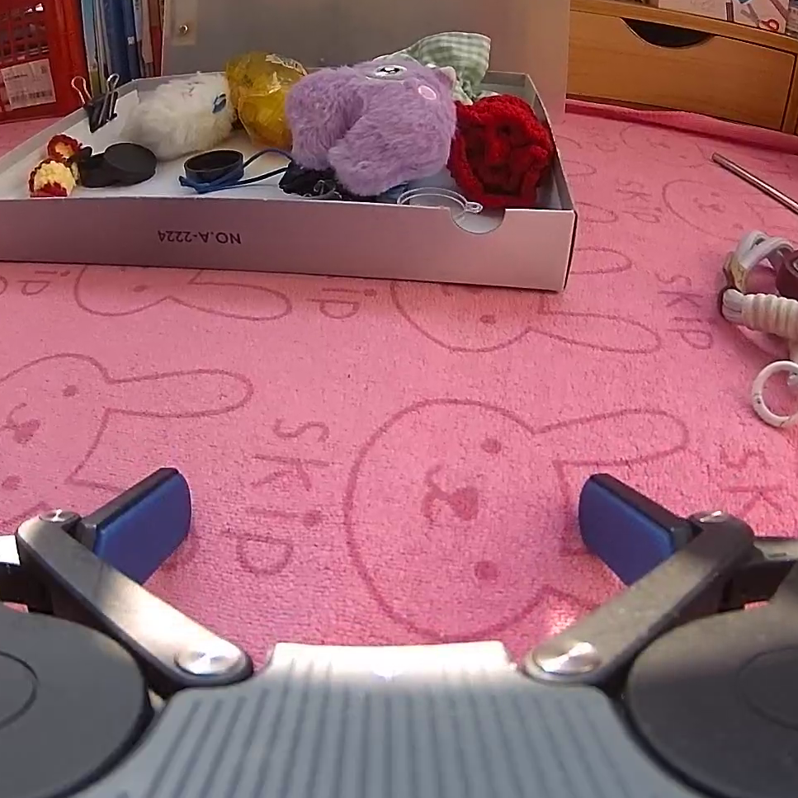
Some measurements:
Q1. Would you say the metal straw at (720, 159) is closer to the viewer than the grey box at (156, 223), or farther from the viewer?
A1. farther

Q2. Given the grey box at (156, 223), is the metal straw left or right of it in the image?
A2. right

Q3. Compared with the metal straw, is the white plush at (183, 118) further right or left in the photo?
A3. left

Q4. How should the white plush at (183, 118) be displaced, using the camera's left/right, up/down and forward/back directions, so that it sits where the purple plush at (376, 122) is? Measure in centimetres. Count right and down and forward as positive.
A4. (11.5, 3.8, -8.4)

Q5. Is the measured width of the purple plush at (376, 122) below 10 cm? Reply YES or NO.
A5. YES

